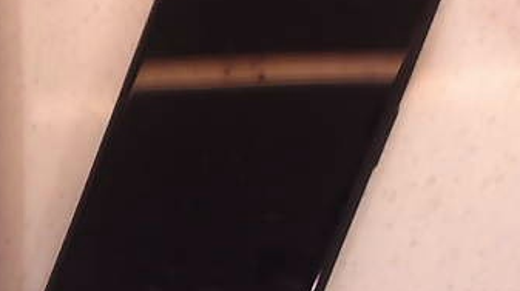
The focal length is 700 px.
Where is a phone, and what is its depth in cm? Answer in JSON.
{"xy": [295, 6], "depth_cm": 21.0}
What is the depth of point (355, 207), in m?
0.20
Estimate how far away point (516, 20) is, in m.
0.20
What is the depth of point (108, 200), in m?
0.22
